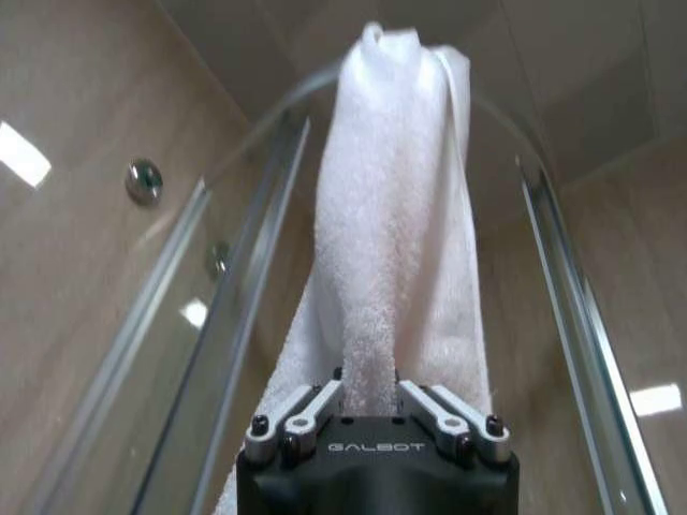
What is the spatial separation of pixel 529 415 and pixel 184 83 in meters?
1.320

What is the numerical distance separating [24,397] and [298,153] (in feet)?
2.001

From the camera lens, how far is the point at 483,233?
1.415 m

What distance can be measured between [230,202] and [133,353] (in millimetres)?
460

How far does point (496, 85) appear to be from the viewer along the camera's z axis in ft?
3.580

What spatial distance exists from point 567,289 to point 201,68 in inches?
47.67

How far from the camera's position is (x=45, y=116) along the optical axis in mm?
794

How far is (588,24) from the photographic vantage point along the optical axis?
965mm

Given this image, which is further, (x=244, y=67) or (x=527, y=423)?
(x=244, y=67)

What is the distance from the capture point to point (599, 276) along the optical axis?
3.472 ft

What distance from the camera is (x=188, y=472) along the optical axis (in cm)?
43.0

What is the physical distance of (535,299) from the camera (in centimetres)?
116.4

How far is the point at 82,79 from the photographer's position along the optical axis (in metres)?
0.883

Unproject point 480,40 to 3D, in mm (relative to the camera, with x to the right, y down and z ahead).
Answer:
(392, -498, 1033)

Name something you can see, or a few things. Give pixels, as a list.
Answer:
- bunched towel (392, 216)

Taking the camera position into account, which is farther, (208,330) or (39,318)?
(39,318)

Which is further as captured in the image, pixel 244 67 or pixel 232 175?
pixel 244 67

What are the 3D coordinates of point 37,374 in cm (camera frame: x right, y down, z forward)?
(-57.8, 15.4, 64.7)
